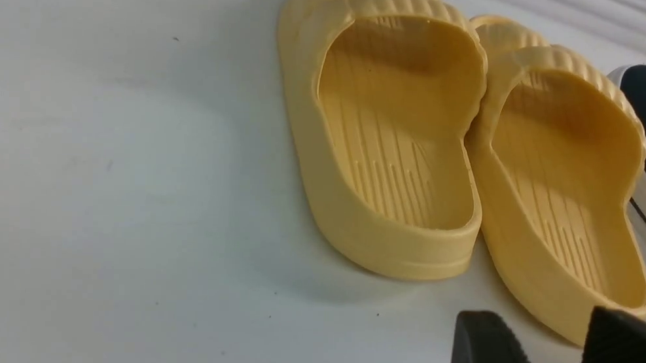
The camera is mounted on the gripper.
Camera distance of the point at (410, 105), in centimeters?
34.0
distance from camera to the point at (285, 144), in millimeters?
299
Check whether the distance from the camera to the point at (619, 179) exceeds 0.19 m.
yes
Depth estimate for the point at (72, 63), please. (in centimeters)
28.4
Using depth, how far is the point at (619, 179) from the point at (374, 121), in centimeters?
14.4
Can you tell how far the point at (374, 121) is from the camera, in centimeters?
31.8
